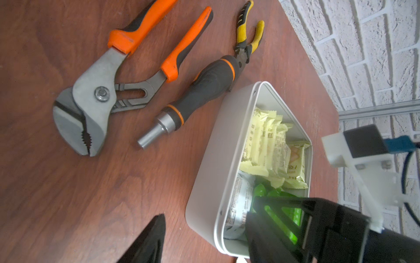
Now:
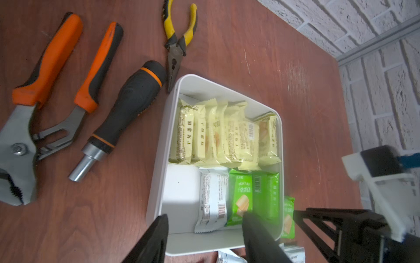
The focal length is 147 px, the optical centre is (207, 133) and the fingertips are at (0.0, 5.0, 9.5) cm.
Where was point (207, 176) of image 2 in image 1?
[240, 181]
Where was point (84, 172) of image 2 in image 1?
[152, 140]
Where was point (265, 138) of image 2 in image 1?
[295, 162]
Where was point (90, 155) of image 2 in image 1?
[164, 125]
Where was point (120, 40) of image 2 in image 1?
[208, 26]
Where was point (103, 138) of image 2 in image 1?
[180, 112]
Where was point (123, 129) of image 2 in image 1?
[194, 110]
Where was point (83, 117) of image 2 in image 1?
[161, 85]
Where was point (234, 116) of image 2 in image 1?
[281, 133]
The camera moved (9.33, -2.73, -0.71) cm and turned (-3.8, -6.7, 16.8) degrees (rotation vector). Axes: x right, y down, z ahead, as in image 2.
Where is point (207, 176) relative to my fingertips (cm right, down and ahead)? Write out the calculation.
Same point in image 1: (240, 181)
Lens distortion: small
With the camera's turn undone = (240, 181) rotated by (3.8, 6.7, -16.8) degrees = (269, 158)
Disparity in x = 269 - 207 = 62 px
Pixels from centre = 269 - 207 = 62 px
Depth = (focal length * move right - pixels from centre * move ahead) / disparity = (147 * 9.33 - 62 * (-0.71)) / 62 = (1371.51 - (-44.02)) / 62 = 1415.53 / 62 = 22.8 cm
Right of the camera ~ 0.0 cm
Down from the camera ~ 6.2 cm
From the fingertips = (right, down, depth) - fingertips = (0.0, 6.2, 22.8) - (0.0, 5.0, 9.5) = (0.0, 1.2, 13.3) cm
Between the fingers? no
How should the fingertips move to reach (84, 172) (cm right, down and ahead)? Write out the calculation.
Same point in image 1: (152, 140)
Lens distortion: small
With the camera's turn undone = (152, 140) rotated by (3.8, 6.7, -16.8) degrees = (174, 143)
Disparity in x = 174 - 84 = 90 px
Pixels from centre = 174 - 207 = -33 px
Depth = (focal length * move right - pixels from centre * move ahead) / disparity = (147 * 9.33 - (-33) * (-0.71)) / 90 = (1371.51 - 23.43) / 90 = 1348.08 / 90 = 15.0 cm
Right of the camera ~ -12.6 cm
Down from the camera ~ 3.6 cm
From the fingertips = (right, down, depth) - fingertips = (-12.6, 3.6, 15.0) - (0.0, 5.0, 9.5) = (-12.6, -1.4, 5.5) cm
Between the fingers? no
